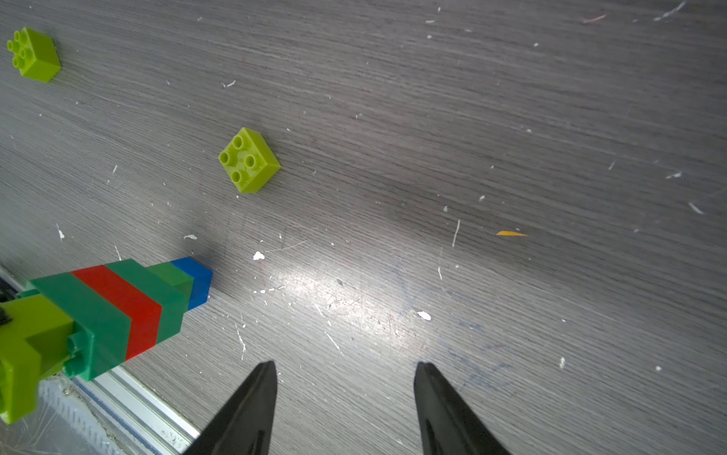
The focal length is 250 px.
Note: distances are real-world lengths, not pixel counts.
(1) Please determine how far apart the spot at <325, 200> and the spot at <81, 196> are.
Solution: Approximately 30.9 cm
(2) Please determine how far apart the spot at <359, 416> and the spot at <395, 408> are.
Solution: Approximately 3.1 cm
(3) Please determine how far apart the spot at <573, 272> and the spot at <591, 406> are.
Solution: Approximately 7.5 cm
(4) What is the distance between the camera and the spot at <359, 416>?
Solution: Approximately 20.2 cm
